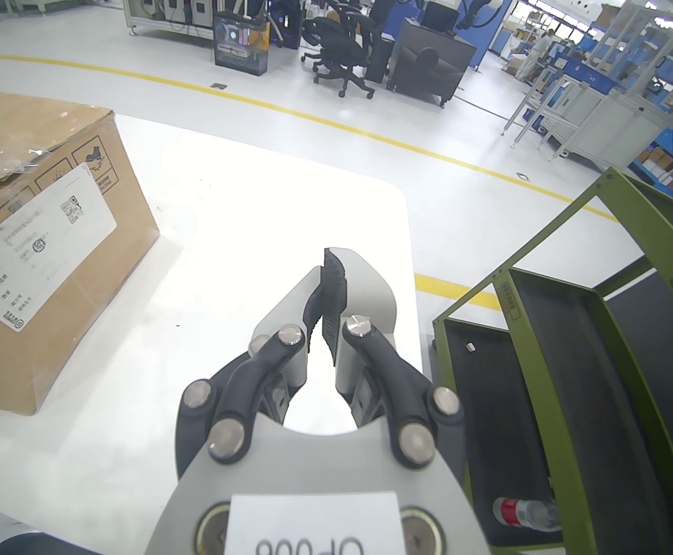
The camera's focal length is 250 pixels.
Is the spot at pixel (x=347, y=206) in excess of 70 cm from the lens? no
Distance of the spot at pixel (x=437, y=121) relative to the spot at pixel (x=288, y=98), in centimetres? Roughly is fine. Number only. 146
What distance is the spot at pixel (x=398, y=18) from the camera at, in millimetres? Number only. 2524
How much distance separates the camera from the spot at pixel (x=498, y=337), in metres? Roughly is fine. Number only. 0.96
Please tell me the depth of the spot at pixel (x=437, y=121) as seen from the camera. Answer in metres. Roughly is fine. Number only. 2.43
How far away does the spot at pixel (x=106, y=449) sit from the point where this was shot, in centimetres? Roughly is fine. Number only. 20
